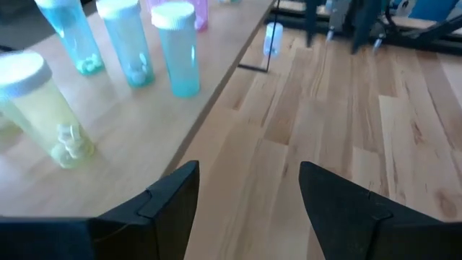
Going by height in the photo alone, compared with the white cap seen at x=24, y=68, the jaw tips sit lower.
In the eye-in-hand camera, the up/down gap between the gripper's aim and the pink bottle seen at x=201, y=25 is 0.077 m up.
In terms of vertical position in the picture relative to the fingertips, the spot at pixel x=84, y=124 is further up.
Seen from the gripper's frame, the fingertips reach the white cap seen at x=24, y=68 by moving 0.099 m left, 0.047 m up and 0.005 m forward.
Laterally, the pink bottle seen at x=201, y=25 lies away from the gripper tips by 0.045 m left.
